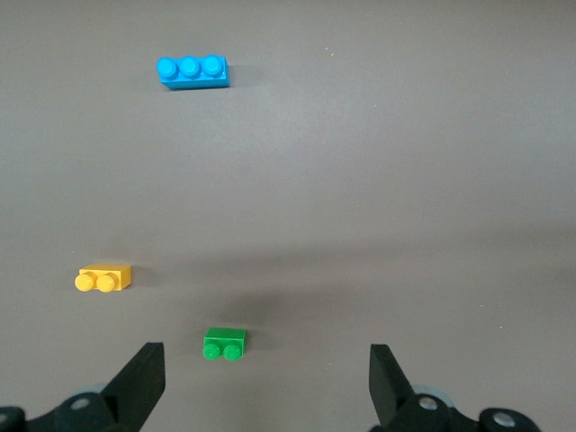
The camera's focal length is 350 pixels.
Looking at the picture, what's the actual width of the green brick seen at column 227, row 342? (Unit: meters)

Approx. 0.063 meters

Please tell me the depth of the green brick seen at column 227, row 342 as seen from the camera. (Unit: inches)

Approx. 21.4 inches

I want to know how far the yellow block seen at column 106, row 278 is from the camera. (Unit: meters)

Approx. 0.515 meters

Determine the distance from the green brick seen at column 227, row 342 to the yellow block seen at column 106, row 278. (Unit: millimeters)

Approx. 205 millimeters

